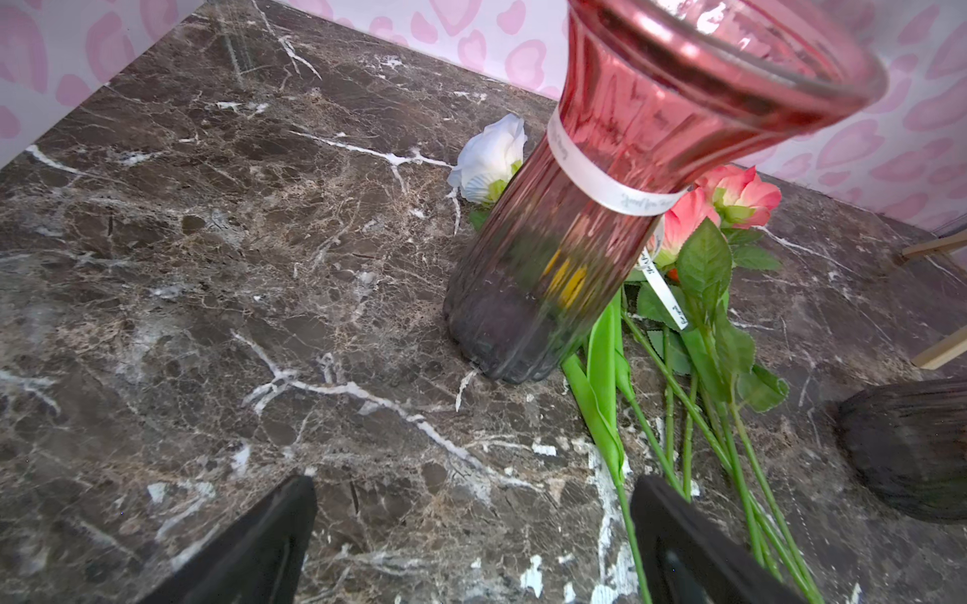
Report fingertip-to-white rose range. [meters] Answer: 0.249
